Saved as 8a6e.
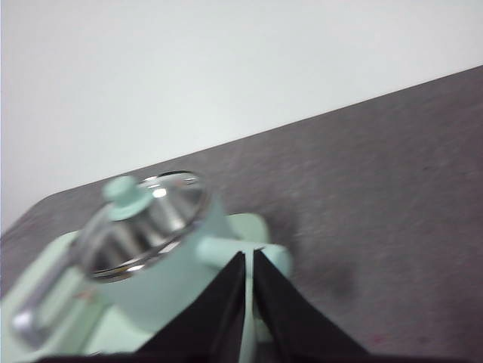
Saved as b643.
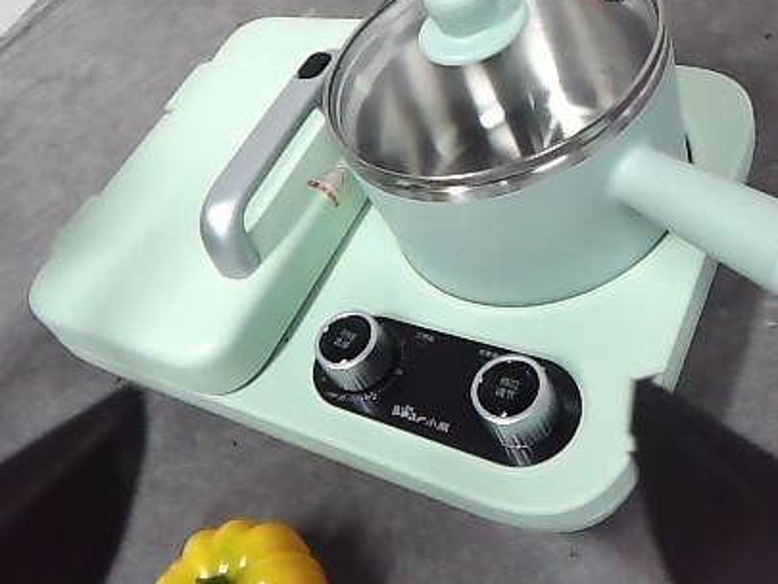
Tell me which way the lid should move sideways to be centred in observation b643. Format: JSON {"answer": "left"}
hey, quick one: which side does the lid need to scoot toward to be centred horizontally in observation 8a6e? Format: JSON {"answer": "right"}
